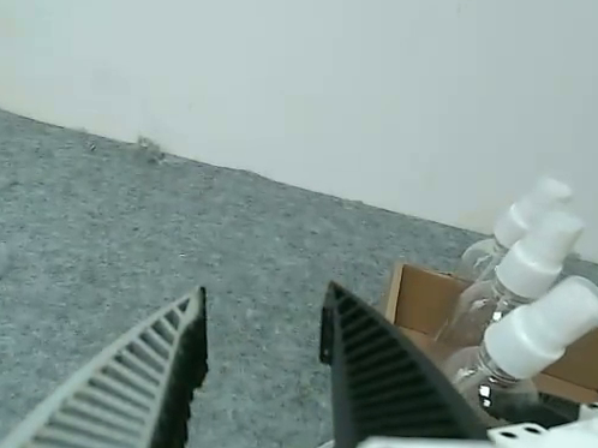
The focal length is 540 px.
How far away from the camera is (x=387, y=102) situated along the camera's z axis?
48.3 cm

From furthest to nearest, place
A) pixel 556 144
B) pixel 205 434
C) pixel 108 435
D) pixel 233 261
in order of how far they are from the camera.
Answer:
1. pixel 556 144
2. pixel 233 261
3. pixel 205 434
4. pixel 108 435

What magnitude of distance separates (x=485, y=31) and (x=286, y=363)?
30.1 centimetres

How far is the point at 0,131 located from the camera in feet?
1.426

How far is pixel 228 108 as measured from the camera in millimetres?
517

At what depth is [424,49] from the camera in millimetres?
451

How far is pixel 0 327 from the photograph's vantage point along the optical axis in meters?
0.292

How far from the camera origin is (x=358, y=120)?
0.497 metres

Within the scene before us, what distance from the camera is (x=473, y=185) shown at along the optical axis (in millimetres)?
507

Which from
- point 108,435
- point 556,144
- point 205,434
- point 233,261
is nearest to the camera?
point 108,435

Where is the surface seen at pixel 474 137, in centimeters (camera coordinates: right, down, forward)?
(15.3, -7.6, 48.5)

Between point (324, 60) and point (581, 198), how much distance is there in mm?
255

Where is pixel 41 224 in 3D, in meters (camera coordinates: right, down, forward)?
(-0.175, 0.000, 0.359)

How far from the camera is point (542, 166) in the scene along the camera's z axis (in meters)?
0.487

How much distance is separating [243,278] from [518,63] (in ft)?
0.917

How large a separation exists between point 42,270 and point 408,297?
0.755ft

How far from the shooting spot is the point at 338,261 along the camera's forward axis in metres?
0.386

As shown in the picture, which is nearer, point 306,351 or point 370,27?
point 306,351

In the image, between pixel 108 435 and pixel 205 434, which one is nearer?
pixel 108 435

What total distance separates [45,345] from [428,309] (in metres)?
0.229

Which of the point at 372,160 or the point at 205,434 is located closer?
the point at 205,434

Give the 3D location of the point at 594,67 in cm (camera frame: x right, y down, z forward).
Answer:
(22.7, -12.0, 43.2)

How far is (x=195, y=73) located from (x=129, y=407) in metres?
0.453
